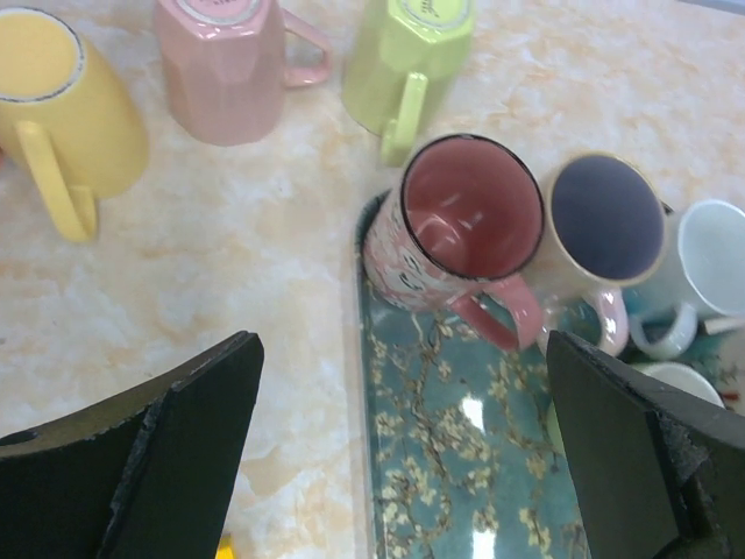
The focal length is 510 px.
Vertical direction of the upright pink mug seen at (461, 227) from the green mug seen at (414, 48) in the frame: down
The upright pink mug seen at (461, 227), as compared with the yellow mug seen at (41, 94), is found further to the right in the image.
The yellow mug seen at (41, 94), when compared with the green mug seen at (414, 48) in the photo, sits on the left.
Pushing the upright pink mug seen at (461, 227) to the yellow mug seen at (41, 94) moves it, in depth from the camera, closer
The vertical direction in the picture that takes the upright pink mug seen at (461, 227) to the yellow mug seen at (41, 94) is up.
